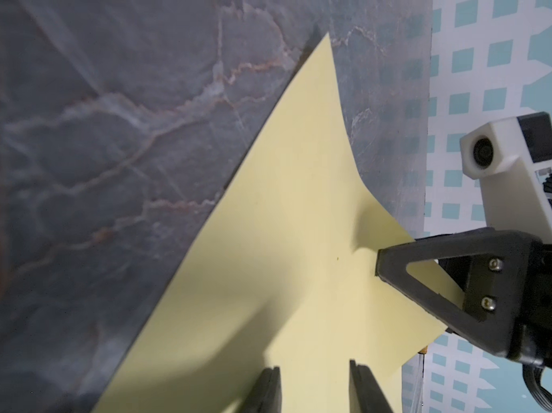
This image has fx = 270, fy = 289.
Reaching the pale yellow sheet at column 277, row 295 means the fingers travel 1.2 centimeters to the left, 2.5 centimeters up and 1.6 centimeters forward.
